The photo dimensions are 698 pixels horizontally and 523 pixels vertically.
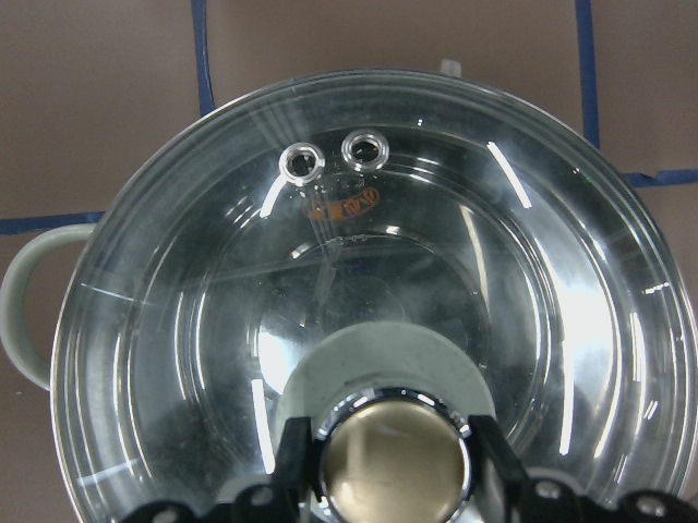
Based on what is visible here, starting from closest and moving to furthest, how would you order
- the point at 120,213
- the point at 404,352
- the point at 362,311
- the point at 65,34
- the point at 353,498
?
the point at 353,498 < the point at 404,352 < the point at 120,213 < the point at 362,311 < the point at 65,34

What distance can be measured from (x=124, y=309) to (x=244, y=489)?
0.352 ft

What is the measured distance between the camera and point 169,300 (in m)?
0.20

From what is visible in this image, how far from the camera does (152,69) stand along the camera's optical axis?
317 millimetres

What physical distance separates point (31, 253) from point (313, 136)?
121 millimetres

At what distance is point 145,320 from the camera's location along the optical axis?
0.651 ft

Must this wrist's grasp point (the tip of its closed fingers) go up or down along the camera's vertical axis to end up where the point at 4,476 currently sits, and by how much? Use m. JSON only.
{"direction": "down", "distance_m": 0.083}

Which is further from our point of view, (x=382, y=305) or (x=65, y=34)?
(x=65, y=34)

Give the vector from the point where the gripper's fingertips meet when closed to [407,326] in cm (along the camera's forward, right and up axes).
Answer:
(0.4, 0.6, 3.7)

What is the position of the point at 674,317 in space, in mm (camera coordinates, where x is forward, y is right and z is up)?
(187, 119, -21)

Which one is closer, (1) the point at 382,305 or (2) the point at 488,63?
(1) the point at 382,305

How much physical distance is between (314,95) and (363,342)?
3.60 inches

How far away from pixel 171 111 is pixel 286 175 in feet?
0.52

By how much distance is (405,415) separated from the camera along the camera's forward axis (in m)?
0.14

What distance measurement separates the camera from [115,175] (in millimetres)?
320

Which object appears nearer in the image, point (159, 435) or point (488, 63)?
point (159, 435)

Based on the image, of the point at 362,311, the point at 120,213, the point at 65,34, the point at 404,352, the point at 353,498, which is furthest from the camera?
the point at 65,34

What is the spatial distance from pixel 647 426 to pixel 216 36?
0.31 meters

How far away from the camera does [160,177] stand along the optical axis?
18.3 centimetres

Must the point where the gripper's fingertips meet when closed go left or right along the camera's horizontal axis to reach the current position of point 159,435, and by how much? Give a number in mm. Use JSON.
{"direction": "left", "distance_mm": 88}

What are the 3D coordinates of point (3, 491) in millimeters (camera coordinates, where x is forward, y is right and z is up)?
(329, -228, -151)

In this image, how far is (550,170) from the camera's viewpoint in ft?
0.62

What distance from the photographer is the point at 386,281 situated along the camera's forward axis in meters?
0.22

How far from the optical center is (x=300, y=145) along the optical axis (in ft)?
0.64

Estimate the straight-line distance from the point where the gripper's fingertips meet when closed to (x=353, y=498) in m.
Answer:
0.03

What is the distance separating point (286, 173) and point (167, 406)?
0.11 metres

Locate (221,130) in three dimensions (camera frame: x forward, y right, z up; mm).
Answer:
(185, -47, 48)
